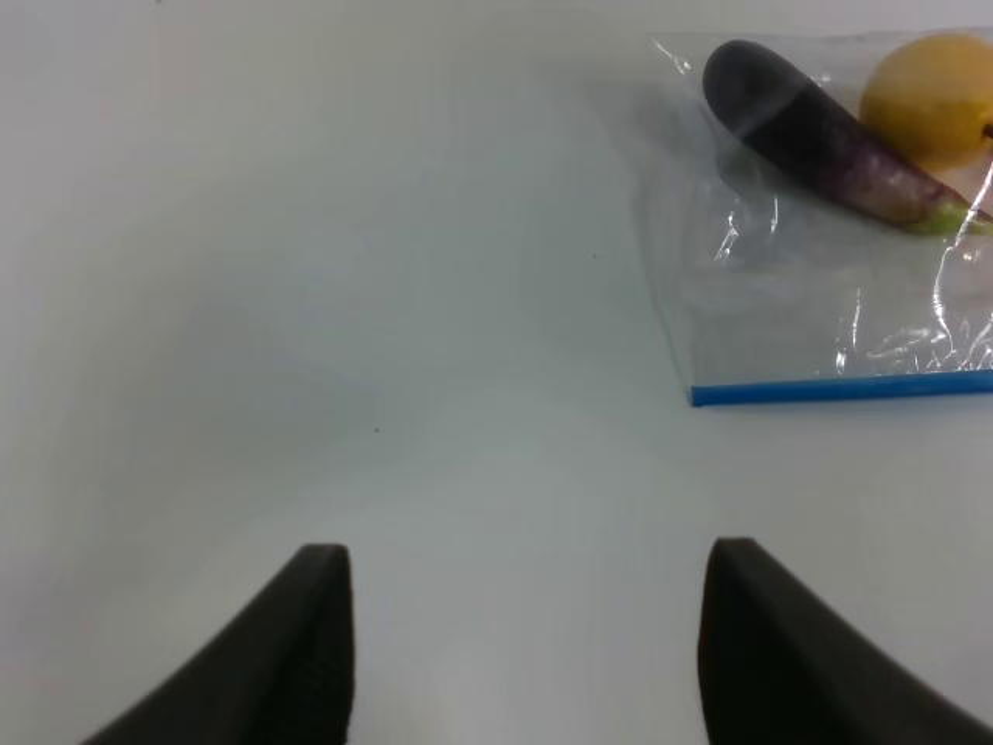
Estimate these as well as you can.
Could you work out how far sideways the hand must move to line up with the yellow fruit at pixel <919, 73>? Best guess: 0.190 m to the right.
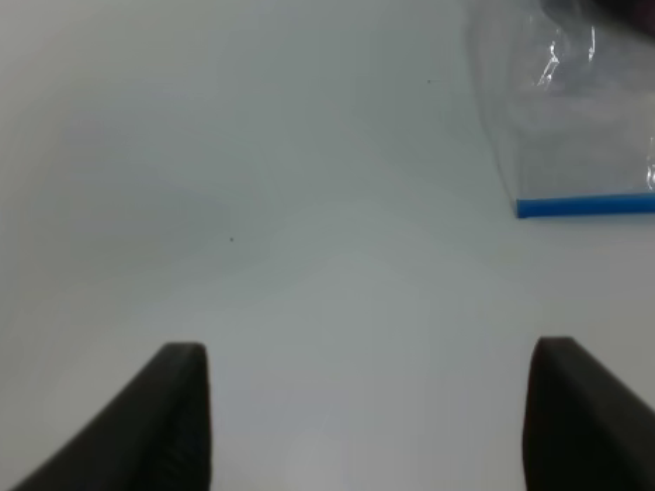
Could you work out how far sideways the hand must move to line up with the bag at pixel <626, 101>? Best guess: 0.139 m to the right.
